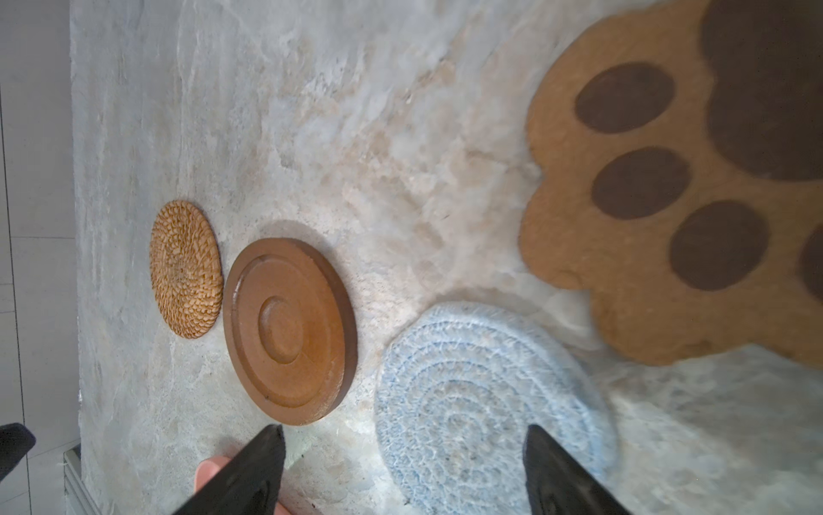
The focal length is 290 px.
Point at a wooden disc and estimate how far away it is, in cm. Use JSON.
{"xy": [289, 326], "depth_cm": 18.0}
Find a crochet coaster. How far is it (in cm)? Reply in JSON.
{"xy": [478, 376], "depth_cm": 12.5}
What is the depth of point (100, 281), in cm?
34.6
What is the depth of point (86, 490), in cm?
46.6
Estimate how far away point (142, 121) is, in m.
0.26
